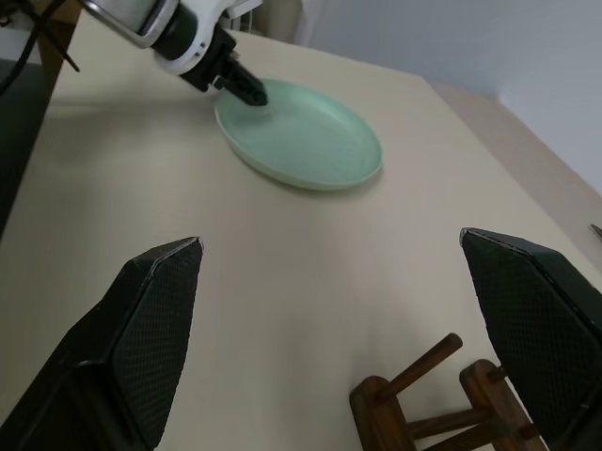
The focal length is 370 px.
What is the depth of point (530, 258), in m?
0.074
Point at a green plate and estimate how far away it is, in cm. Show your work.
Pixel: (304, 140)
Endpoints: (217, 101), (378, 170)
Span in the image = √((378 − 217)² + (170 − 101)²) = 175 px
Actual span ≈ 19.4 cm
Distance = focal length × actual span / span in the image = 370 × 19.4 / 175 = 41.0 cm
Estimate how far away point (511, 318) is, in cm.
7.8
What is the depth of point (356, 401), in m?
0.234
